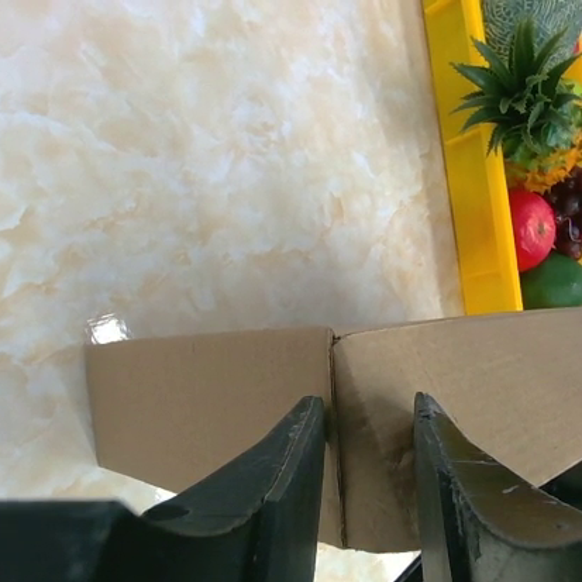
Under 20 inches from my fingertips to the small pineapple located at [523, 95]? yes
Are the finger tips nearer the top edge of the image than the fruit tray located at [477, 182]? No.
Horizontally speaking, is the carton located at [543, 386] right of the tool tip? yes
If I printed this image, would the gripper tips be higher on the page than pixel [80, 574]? Yes.
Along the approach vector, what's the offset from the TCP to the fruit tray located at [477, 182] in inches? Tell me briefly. Approx. 13.2 inches.
